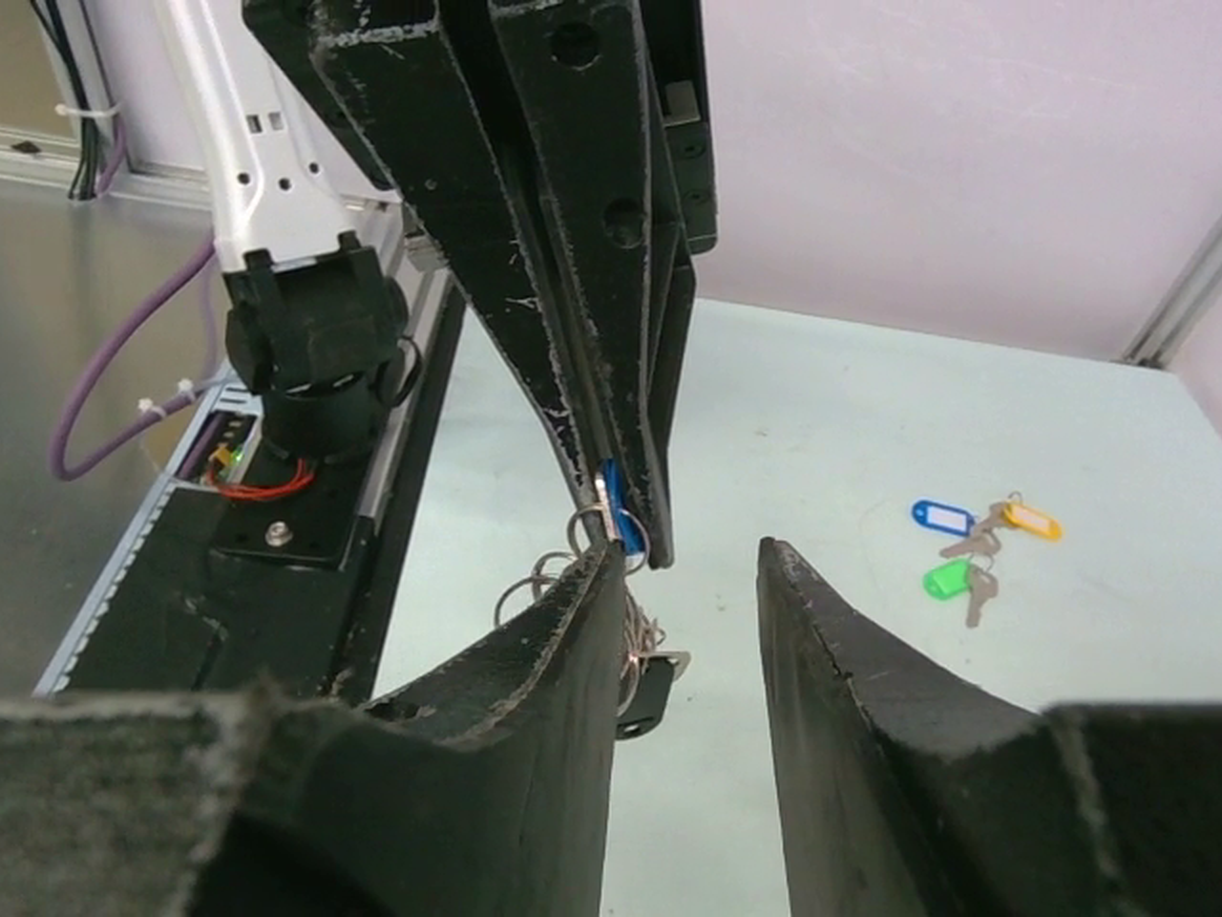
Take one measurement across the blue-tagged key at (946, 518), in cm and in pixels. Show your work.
Physical span ≈ 4.8 cm
Edge pixels: (910, 510), (972, 525)
Span in pixels = √((972 − 910)² + (525 − 510)²) = 64 px
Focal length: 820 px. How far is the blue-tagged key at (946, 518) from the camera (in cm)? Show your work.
Distance from the camera = focal length × physical span ÷ span in pixels = 820 × 4.8 ÷ 64 = 61.5 cm
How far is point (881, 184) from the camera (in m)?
0.758
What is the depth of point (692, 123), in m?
0.171
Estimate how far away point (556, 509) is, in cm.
54.5
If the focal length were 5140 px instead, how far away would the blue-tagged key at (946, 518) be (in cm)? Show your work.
Distance from the camera = focal length × physical span ÷ span in pixels = 5140 × 4.8 ÷ 64 = 385.5 cm
